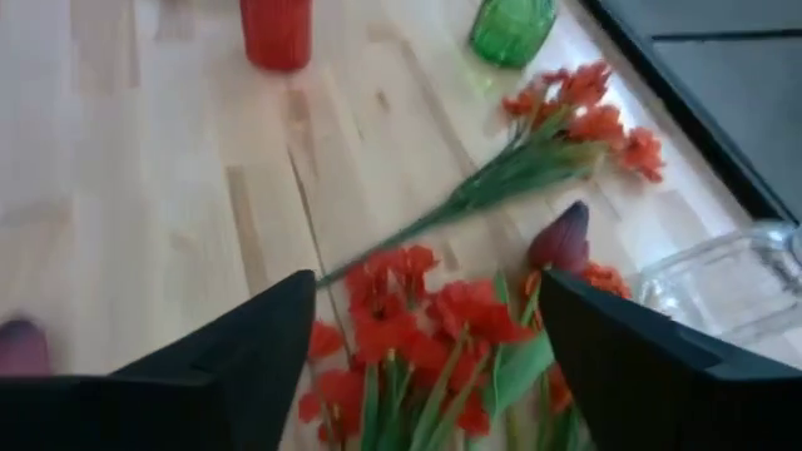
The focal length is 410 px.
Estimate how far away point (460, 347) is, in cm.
19.7
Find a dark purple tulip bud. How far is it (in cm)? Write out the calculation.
Position in the image: (558, 248)
Edge pixels: (535, 237), (585, 237)
Apparent size = 585 − 535 = 50 px
Actual size ≈ 3.0 cm
Distance from the camera = focal length × actual size ÷ apparent size = 410 × 3.0 ÷ 50 = 24.6 cm
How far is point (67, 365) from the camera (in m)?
0.197
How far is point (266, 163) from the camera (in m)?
0.276
